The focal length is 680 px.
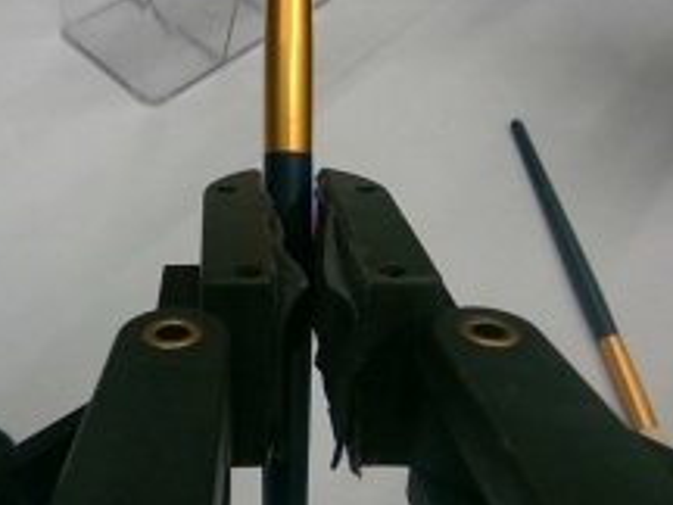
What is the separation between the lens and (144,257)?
229mm

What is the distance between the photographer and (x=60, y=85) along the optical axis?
0.856 feet

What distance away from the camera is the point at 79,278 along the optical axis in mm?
217

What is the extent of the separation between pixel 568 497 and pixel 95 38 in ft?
0.864

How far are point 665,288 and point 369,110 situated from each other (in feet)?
0.459

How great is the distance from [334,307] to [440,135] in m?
0.229

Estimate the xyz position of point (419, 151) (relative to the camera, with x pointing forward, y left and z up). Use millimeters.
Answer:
(296, -34, 43)

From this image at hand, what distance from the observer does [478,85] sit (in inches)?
13.05

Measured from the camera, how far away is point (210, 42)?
27.1 cm

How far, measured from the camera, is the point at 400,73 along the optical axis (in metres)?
0.322

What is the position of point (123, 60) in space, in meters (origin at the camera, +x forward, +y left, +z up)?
(0.267, 0.087, 0.078)

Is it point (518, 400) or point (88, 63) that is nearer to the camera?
point (518, 400)

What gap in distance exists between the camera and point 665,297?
11.32 inches

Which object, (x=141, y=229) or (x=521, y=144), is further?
(x=521, y=144)

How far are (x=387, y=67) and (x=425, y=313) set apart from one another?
0.259 metres

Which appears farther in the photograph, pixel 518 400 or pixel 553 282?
pixel 553 282

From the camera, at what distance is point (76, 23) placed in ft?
0.868

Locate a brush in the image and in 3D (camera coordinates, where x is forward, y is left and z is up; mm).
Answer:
(288, 57), at (96, 7, 28)
